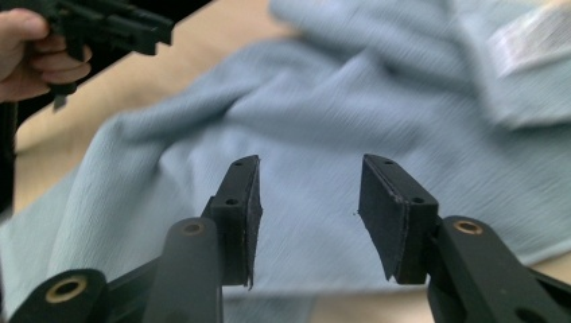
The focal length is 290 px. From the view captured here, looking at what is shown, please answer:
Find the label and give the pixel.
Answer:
[532, 34]

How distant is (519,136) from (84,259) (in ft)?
1.133

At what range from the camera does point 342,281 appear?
174 millimetres

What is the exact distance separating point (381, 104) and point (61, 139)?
40.0 cm

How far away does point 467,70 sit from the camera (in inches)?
9.70

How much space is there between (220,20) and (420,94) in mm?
342

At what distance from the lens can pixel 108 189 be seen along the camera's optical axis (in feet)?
0.899

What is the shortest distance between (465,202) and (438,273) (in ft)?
0.451

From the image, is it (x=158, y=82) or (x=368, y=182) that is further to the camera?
(x=158, y=82)

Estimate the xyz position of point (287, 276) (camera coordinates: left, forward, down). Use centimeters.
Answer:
(-0.2, 18.5, 7.3)

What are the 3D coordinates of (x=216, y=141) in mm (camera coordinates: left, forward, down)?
(67, 285, -19)

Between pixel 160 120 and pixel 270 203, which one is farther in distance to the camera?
pixel 160 120

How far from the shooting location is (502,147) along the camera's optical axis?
19.6 centimetres

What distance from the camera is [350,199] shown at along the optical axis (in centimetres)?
20.6

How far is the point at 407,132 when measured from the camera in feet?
0.741

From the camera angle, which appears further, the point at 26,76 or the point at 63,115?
the point at 63,115

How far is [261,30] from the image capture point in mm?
396

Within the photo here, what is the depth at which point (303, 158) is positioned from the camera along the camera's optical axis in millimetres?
240
